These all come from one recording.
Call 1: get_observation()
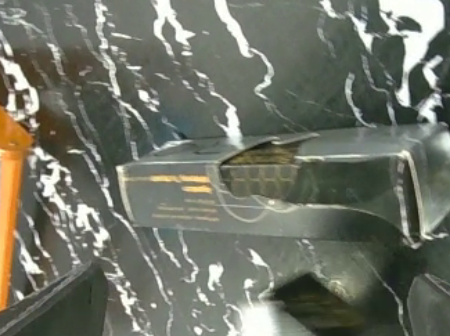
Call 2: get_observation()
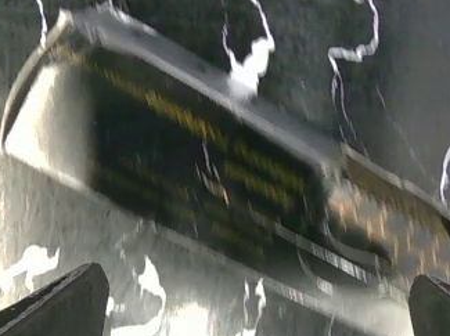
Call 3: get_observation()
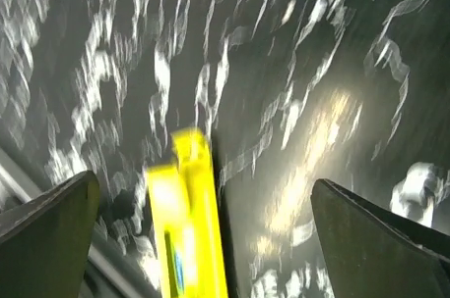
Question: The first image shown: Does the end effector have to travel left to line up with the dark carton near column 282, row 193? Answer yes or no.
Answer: no

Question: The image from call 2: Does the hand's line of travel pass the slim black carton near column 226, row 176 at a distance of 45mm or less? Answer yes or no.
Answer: yes

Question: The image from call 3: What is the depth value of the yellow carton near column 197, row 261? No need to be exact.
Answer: Close to 287mm.

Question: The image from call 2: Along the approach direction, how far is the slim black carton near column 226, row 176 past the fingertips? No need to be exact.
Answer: About 22mm, forward only.

